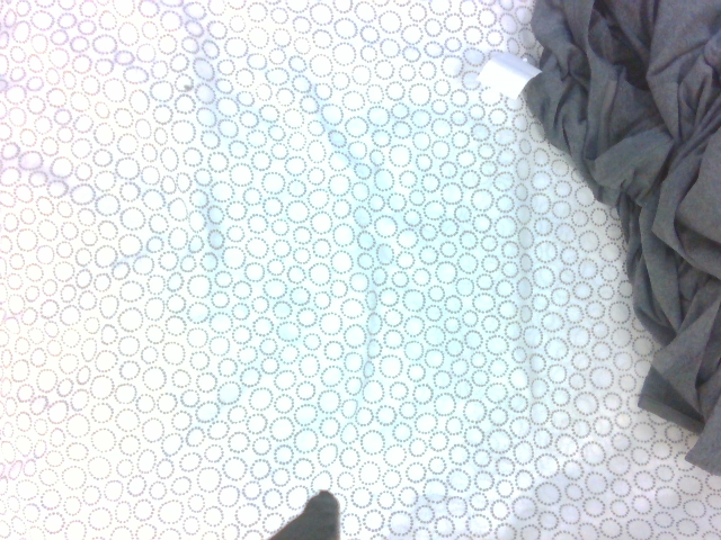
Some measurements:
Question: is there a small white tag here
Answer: yes

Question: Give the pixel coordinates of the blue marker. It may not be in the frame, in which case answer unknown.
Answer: unknown

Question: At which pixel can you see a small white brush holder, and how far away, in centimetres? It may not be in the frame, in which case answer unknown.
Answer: unknown

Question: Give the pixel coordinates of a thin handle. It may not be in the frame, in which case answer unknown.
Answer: unknown

